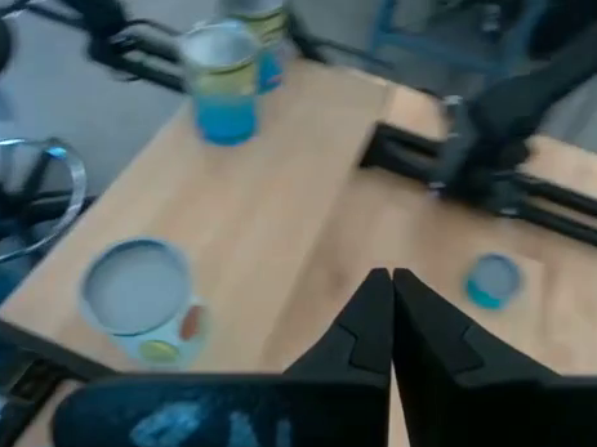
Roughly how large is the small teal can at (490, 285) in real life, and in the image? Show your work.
Physical span ≈ 7.2 cm
Edges: (480, 307), (505, 256)
Span in pixels = √((505 - 480)² + (307 - 256)²) = 57 px
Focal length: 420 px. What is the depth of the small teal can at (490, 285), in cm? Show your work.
Distance = focal length × physical span / span in pixels = 420 × 7.2 / 57 = 53.1 cm
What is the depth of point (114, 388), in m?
0.03
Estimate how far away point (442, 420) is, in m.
0.06
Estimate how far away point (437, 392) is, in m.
0.06
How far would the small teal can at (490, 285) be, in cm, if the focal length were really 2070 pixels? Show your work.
Distance = focal length × physical span / span in pixels = 2070 × 7.2 / 57 = 261.5 cm
